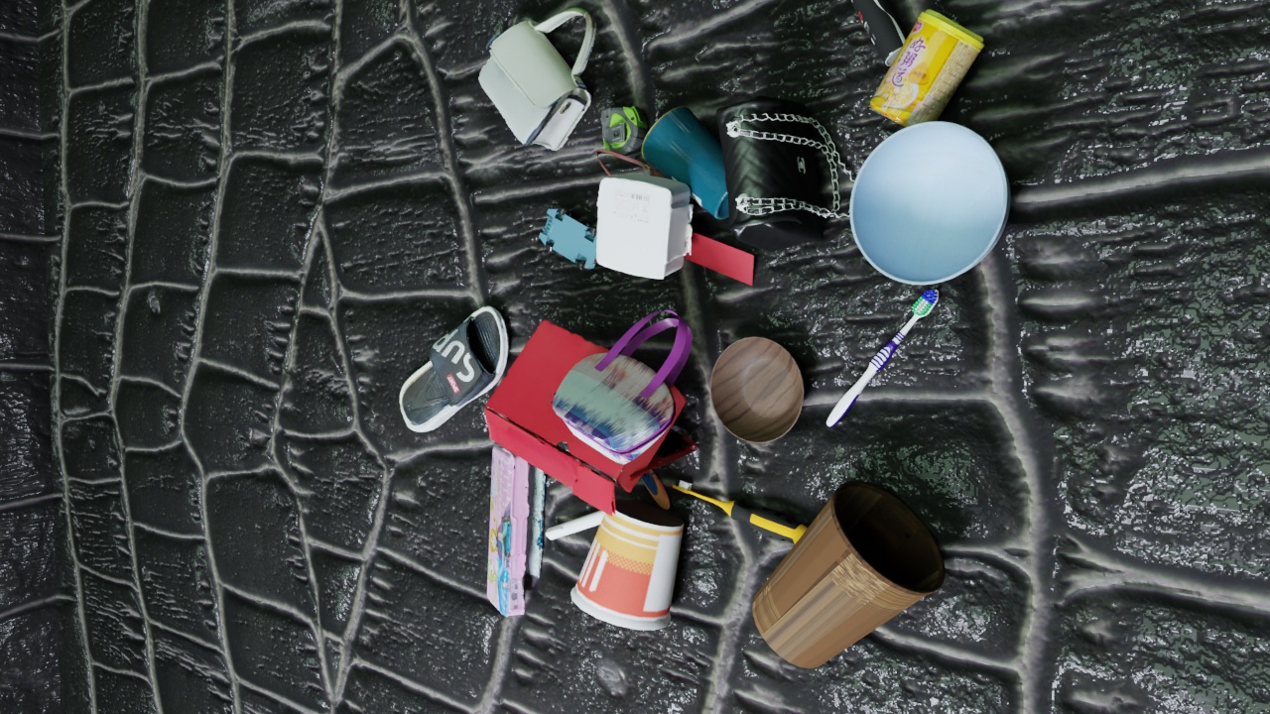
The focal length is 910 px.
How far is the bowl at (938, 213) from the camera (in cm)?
87.5
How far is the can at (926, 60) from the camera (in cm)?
88.1
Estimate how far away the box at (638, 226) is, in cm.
105.1
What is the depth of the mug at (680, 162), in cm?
104.4
